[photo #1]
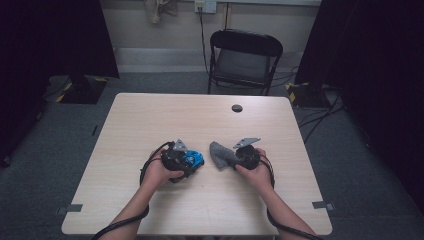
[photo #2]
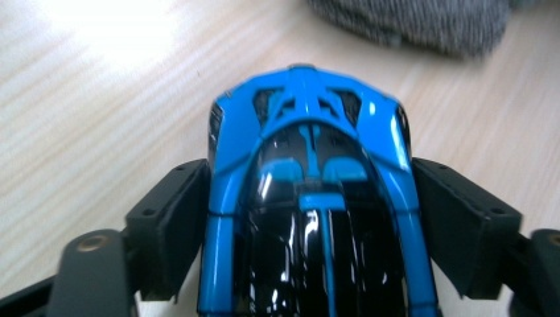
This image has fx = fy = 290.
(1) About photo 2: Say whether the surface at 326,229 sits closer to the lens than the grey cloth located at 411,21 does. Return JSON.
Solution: {"result": true}
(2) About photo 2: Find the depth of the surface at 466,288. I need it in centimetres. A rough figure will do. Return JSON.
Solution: {"result_cm": 7}
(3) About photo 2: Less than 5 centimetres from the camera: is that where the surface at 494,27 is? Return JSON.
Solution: {"result": false}
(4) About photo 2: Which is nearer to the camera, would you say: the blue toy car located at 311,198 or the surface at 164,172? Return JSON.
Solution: {"result": "blue toy car located at 311,198"}
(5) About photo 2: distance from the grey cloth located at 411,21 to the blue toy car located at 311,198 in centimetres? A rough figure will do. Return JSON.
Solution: {"result_cm": 10}
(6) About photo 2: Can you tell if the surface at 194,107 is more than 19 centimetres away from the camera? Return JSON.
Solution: {"result": false}
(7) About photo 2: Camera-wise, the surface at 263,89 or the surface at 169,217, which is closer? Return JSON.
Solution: {"result": "surface at 169,217"}
